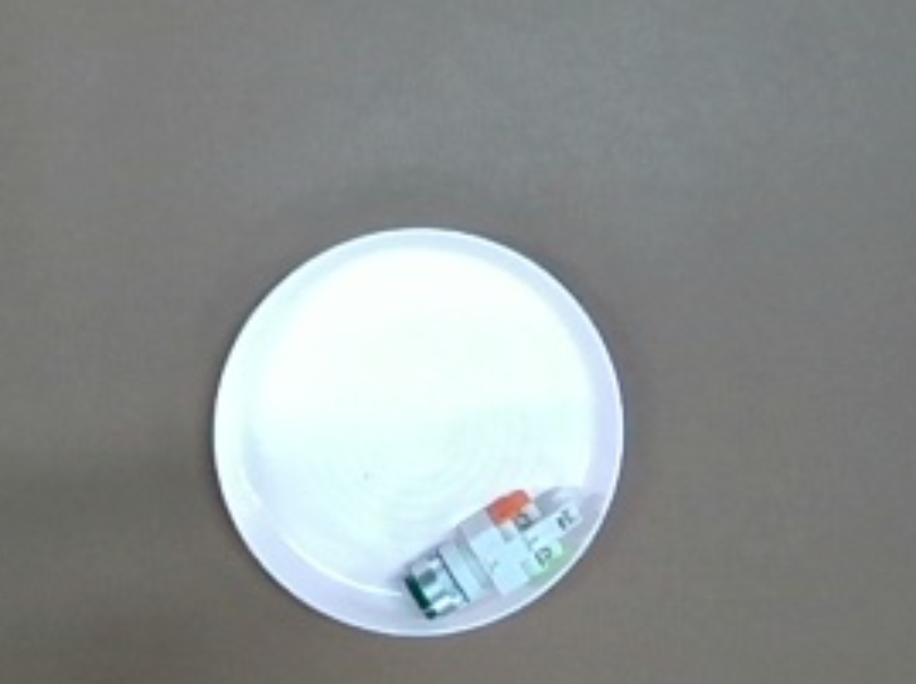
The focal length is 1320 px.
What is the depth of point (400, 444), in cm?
61.1
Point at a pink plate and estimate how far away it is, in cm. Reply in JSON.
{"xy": [366, 393], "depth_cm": 60.9}
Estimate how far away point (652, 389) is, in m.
0.613
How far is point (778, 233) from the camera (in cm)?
60.9
